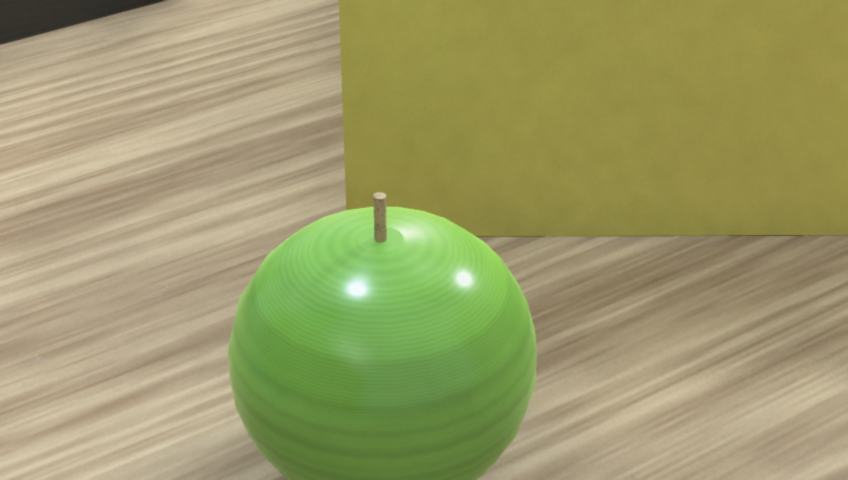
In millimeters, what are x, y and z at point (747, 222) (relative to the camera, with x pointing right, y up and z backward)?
(87, 5, -386)

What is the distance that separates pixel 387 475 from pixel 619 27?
0.137m

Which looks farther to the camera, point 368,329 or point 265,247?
point 265,247

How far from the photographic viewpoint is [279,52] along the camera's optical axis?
482 millimetres

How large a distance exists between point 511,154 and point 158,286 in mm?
98

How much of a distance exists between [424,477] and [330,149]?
17.0cm

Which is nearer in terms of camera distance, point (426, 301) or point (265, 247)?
point (426, 301)

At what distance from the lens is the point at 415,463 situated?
27.5cm

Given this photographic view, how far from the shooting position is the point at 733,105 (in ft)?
1.202

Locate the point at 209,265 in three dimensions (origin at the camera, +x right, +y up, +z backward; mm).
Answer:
(-57, -7, -379)

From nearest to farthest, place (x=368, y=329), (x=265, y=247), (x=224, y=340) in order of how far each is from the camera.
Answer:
(x=368, y=329), (x=224, y=340), (x=265, y=247)

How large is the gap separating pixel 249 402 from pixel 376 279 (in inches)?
1.41

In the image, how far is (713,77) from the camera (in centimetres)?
36.2

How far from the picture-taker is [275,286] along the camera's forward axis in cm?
28.1

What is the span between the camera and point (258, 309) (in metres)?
0.281

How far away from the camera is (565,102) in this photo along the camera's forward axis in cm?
36.6

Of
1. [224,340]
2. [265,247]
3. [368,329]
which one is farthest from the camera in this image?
[265,247]

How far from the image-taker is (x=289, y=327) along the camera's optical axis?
10.80 inches

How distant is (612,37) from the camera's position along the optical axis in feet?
1.166

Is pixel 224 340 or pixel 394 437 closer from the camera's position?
pixel 394 437

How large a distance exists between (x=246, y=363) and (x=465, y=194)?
0.378 ft

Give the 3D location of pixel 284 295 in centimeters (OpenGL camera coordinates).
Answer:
(-2.7, -1.1, -27.8)

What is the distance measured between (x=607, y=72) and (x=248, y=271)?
4.19 inches
